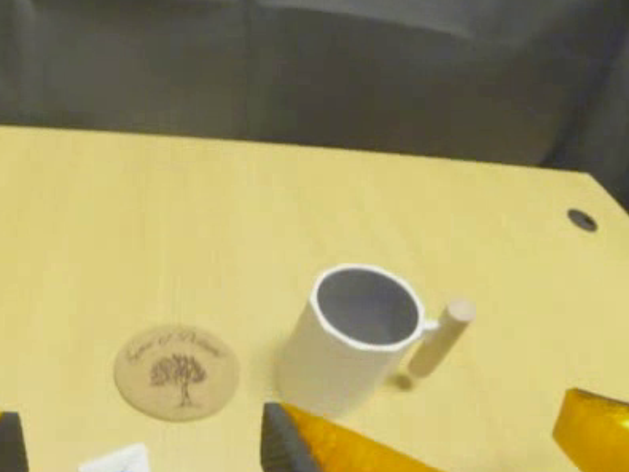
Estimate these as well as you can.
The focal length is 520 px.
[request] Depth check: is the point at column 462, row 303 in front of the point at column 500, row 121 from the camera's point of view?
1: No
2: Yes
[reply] 2
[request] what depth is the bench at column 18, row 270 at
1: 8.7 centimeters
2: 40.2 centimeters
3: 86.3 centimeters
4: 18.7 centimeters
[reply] 2
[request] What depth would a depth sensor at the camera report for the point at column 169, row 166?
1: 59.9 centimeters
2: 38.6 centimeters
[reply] 1
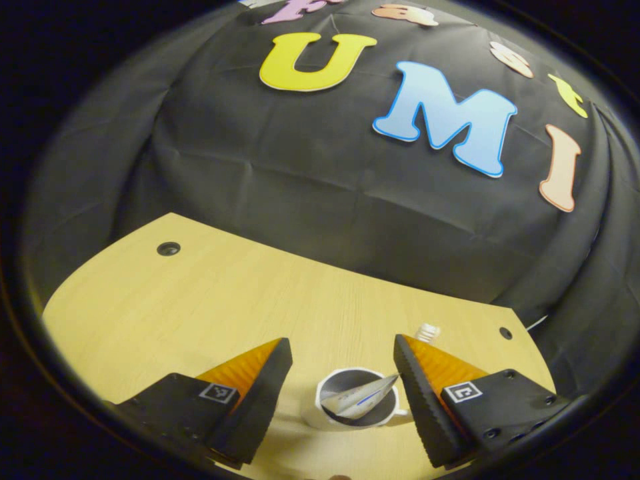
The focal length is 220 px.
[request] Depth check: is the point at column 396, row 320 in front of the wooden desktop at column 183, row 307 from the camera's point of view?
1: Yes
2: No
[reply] 2
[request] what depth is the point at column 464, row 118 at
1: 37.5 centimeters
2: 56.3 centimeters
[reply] 1
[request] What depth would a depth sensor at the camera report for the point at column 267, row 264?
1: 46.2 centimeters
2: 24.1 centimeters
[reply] 1
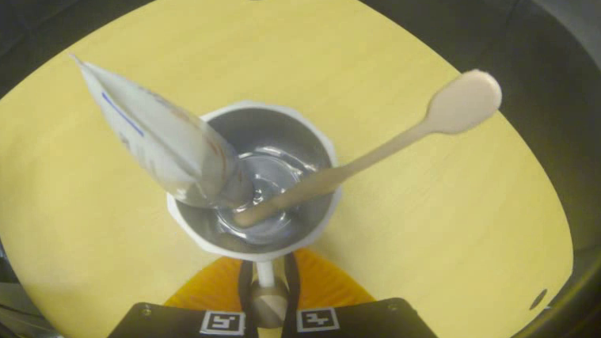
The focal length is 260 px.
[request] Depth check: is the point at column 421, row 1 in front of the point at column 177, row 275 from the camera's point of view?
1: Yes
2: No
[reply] 2
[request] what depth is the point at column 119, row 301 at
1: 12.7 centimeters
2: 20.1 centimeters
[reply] 2
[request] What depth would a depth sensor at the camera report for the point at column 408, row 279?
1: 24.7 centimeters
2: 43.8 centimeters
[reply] 1
